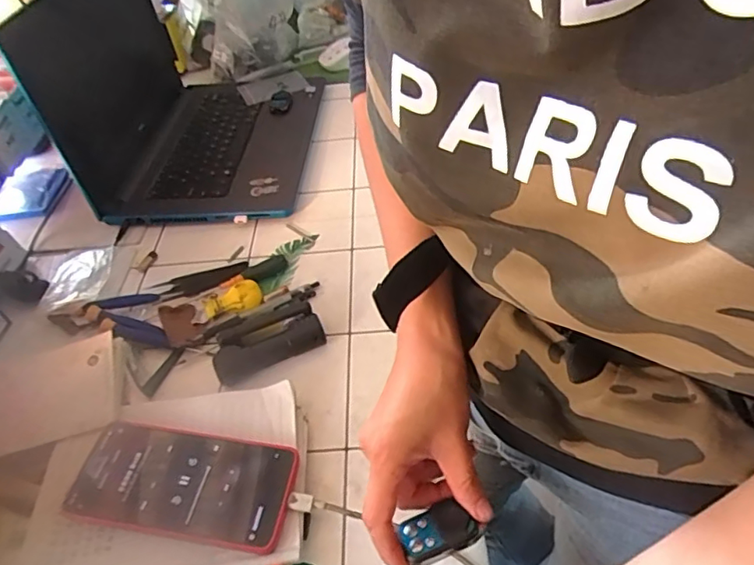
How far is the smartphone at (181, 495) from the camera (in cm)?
41.7
